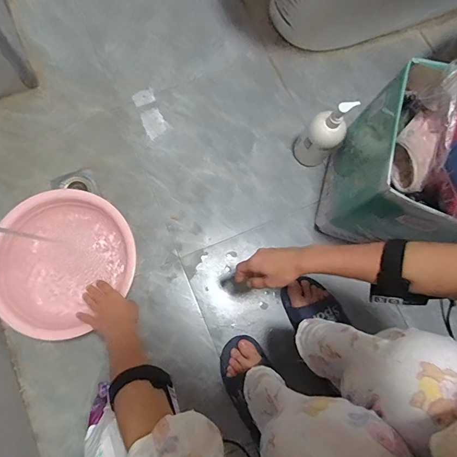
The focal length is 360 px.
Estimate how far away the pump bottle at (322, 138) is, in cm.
75.0
